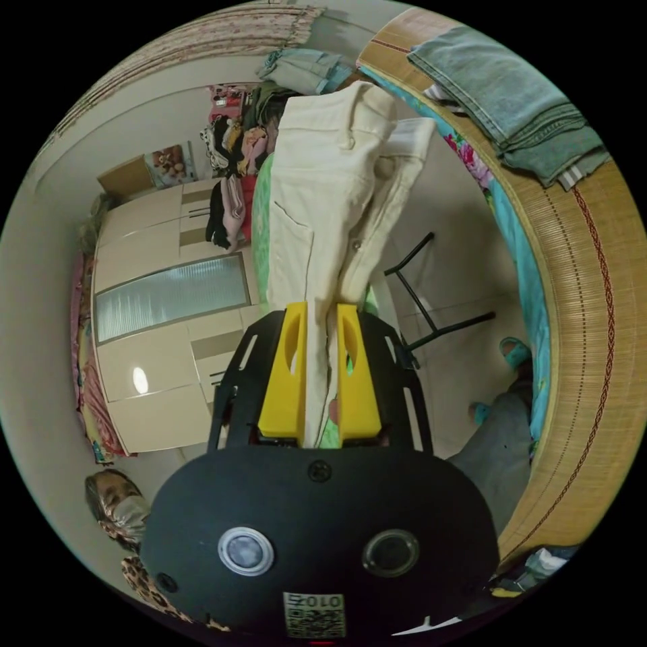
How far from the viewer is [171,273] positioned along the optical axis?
4.739 ft

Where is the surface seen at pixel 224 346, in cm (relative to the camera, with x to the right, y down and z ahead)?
(-90.1, 14.8, 158.1)

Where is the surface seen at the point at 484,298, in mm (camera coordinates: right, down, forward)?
(984, -192, 892)

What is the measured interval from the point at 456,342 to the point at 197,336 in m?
2.076

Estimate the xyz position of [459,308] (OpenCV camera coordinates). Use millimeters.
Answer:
(893, -145, 1043)

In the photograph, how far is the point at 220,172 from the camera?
159.3 centimetres

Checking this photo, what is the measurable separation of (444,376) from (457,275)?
70.8cm

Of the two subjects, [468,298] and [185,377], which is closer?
[468,298]

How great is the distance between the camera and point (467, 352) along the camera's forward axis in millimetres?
1029

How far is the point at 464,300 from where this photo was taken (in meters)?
1.008

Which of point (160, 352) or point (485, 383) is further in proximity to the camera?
point (160, 352)

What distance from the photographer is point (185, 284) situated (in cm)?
149.7

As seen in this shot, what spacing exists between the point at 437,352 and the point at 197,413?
6.817 feet

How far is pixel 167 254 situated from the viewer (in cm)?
143.1

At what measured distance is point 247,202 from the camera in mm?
1317

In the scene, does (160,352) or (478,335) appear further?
(160,352)

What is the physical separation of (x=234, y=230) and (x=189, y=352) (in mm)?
1136

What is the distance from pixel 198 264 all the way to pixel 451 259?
213.1 cm

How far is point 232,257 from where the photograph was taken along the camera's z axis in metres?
1.679

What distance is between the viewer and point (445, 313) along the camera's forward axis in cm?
112.8

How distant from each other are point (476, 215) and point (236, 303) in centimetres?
198.9
